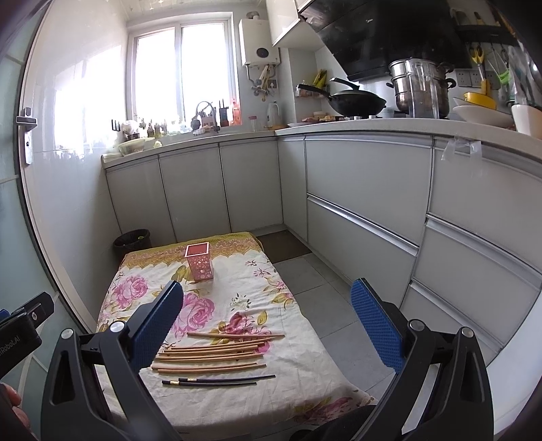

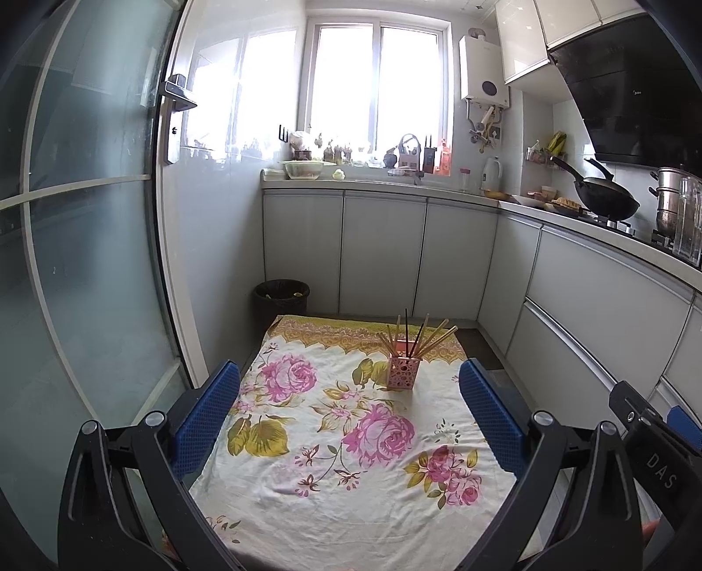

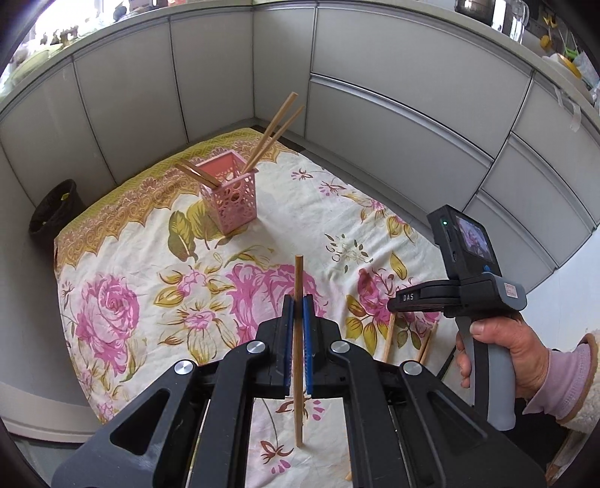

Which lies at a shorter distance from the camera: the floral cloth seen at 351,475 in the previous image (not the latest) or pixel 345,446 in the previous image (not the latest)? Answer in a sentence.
The floral cloth seen at 351,475 in the previous image (not the latest) is closest.
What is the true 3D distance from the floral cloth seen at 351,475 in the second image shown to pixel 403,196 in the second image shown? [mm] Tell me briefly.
Roughly 1163 mm.
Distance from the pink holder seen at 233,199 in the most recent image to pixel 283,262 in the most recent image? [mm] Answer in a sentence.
It comes to 121 mm.
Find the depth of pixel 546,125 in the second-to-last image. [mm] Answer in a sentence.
I'd say 1204 mm.
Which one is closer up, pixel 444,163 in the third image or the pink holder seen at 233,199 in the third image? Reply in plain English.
The pink holder seen at 233,199 in the third image, it seems.
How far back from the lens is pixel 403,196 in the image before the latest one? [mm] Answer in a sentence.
I'd estimate 1236 mm.
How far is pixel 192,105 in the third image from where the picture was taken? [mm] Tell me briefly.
833 mm or so.
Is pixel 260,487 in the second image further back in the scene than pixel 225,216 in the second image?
No
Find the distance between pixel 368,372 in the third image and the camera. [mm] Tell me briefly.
66 mm or so.
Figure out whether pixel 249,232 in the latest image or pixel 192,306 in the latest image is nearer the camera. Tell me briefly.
pixel 192,306 in the latest image
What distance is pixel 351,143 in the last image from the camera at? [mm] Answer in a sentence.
It's about 836 mm away.
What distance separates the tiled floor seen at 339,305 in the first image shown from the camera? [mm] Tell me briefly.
Somewhere near 889 mm.
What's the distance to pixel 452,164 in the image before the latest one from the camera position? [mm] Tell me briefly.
Close to 1652 mm.
